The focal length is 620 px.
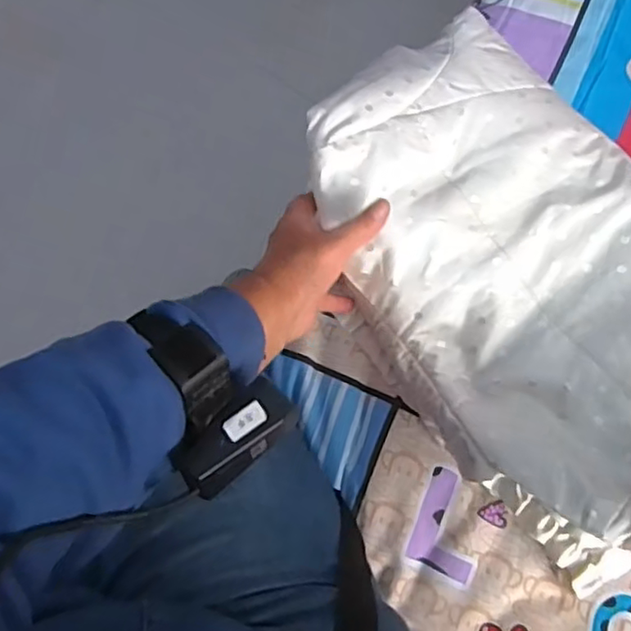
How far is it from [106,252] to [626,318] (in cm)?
173.9

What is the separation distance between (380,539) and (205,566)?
156 mm

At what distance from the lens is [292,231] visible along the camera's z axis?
46.4cm

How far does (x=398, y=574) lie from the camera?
0.528 metres

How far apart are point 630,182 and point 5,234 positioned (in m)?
1.745

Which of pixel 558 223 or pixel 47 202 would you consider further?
pixel 47 202

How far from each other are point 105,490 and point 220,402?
74 mm

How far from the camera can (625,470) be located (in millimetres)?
452

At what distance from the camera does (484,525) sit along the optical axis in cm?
52.6

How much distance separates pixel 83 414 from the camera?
1.058ft

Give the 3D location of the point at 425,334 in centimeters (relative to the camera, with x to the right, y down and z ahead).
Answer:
(9.2, 1.4, 50.5)

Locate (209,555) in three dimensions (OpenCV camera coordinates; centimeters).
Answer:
(-7.2, 16.5, 45.5)

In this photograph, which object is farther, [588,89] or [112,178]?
[112,178]

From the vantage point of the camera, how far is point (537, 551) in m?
0.517

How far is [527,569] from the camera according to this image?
0.514m

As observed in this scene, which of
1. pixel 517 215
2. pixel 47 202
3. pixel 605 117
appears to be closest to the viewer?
pixel 517 215

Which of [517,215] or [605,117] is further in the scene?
[605,117]

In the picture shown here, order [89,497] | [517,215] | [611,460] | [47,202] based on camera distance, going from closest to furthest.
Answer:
1. [89,497]
2. [611,460]
3. [517,215]
4. [47,202]

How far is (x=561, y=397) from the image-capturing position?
1.543 ft

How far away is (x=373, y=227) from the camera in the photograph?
0.457 meters

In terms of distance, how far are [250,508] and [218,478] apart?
13.4cm

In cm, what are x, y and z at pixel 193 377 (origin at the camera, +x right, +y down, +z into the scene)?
(-6.7, 3.4, 36.2)

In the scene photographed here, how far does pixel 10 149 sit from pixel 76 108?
0.217 m
